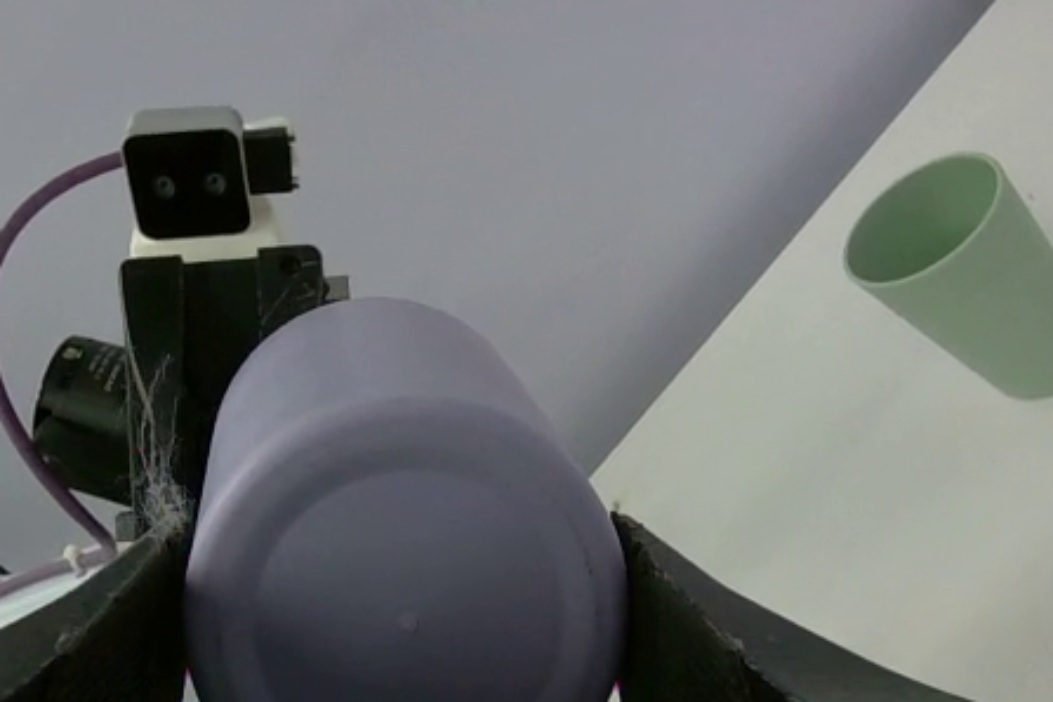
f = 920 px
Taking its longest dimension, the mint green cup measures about 5.6 in.
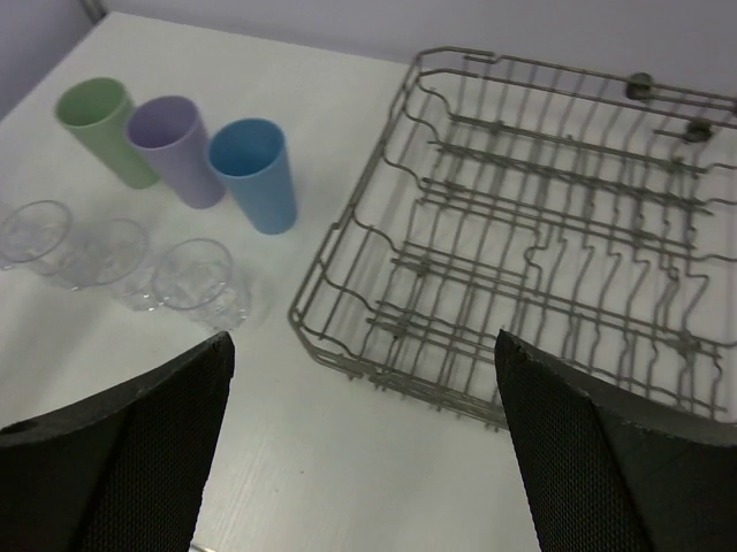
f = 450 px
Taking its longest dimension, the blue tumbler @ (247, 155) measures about 5.3 in.
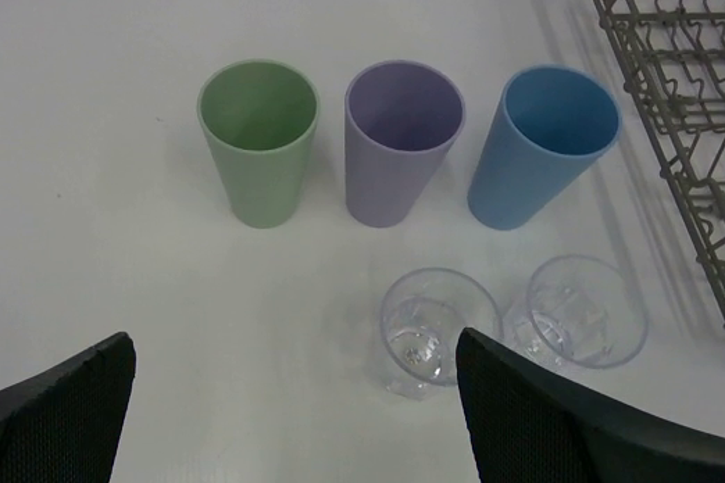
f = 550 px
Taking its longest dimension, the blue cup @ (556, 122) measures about 5.1 in.
